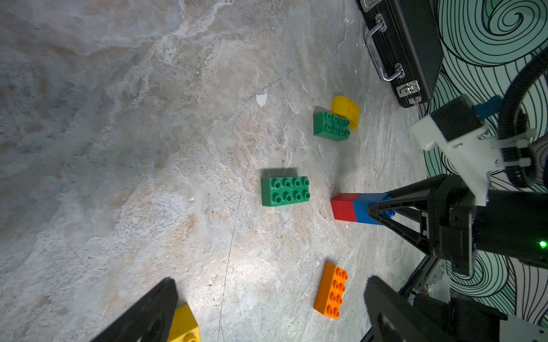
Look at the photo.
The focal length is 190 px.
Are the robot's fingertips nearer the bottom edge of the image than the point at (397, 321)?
No
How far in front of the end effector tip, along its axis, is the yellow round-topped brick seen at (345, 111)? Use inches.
10.6 in
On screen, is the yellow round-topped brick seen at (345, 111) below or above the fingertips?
Above
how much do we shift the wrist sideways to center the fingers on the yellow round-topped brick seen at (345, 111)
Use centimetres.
Right by 12.5 cm
